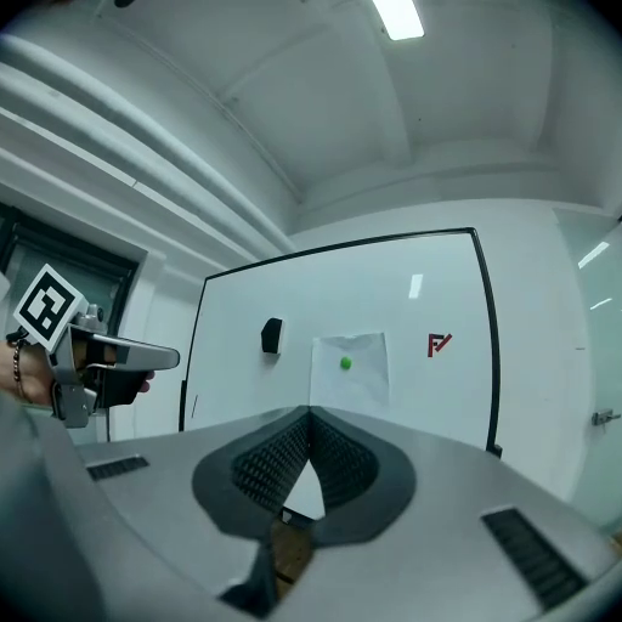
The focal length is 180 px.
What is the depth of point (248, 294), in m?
0.737
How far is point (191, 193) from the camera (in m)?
0.717
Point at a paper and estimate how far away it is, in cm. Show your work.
Pixel: (361, 388)
Endpoints: (311, 374), (388, 374)
Apparent span = 388 - 311 = 77 px
Real span ≈ 21.3 cm
Depth = focal length × real span / apparent span = 180 × 21.3 / 77 = 49.8 cm
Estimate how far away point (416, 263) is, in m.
0.476
